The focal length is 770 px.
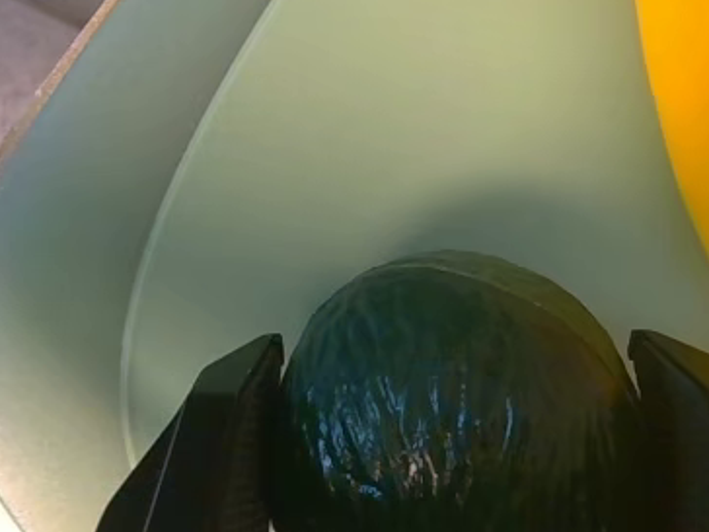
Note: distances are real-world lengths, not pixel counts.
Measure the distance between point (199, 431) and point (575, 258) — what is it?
0.077 m

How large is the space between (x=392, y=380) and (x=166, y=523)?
0.032 metres

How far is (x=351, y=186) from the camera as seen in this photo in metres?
0.136

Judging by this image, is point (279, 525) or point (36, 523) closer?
point (279, 525)

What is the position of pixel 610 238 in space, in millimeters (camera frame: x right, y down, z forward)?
(47, -5, 139)

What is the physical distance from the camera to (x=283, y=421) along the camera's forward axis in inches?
4.24

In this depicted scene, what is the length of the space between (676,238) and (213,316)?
8.6 centimetres

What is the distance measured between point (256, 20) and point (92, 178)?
0.129ft

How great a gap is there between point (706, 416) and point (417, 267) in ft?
0.145

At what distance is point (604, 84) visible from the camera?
13.4cm

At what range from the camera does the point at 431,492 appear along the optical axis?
0.094m

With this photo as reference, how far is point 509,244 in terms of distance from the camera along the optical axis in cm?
13.9

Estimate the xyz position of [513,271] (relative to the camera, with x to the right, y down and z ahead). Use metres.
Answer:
(0.024, 0.001, 0.116)

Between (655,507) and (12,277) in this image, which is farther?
(12,277)

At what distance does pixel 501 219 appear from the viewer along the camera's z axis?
13.8cm

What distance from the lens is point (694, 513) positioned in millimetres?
95

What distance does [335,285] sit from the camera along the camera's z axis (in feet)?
0.458

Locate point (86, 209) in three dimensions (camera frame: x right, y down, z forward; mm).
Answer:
(-47, -10, 138)

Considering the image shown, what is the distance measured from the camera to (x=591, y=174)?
5.39 inches

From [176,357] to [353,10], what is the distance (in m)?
0.068

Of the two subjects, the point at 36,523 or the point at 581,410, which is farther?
the point at 36,523
